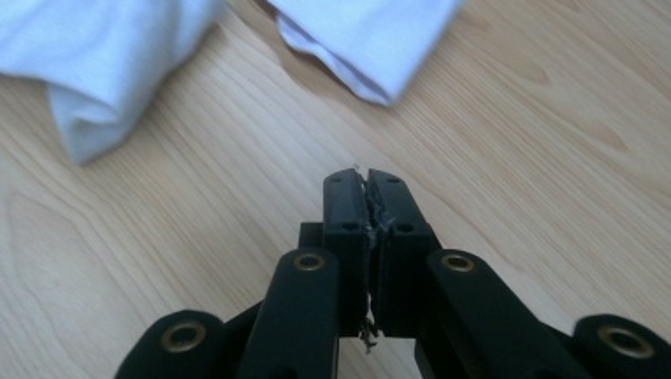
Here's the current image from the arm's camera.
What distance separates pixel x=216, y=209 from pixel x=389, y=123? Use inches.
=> Straight line: 3.3 inches.
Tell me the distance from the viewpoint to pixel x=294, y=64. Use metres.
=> It's 0.176 metres away.
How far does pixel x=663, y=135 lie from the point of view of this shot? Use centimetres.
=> Approximately 20.4 centimetres.
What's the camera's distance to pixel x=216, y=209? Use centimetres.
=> Maybe 14.4 centimetres.
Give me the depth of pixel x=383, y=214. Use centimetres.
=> It's roughly 8.7 centimetres from the lens.
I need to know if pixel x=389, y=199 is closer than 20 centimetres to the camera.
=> yep
